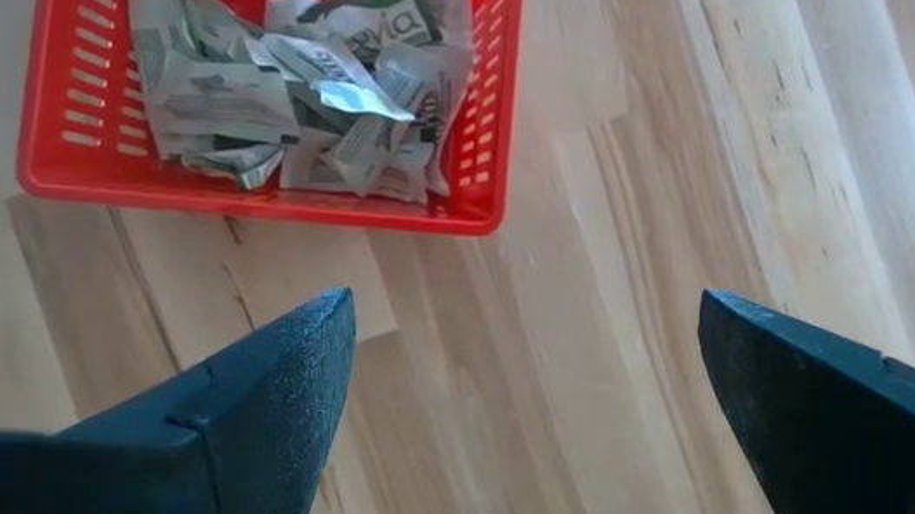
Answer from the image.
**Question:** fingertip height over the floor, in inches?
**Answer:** around 5.3 inches

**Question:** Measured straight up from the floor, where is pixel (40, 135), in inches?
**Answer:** around 2.3 inches

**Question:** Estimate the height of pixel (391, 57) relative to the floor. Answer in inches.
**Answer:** around 0.9 inches

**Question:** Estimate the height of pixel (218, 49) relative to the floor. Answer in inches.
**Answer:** around 0.9 inches

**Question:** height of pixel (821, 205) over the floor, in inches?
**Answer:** around 0.0 inches

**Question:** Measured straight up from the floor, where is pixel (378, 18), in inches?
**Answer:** around 0.6 inches

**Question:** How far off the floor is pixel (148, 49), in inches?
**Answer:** around 1.0 inches

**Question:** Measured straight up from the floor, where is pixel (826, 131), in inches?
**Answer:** around 0.0 inches

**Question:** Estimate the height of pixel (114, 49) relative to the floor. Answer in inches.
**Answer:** around 1.2 inches

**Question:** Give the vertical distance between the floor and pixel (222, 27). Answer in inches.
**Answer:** around 0.7 inches

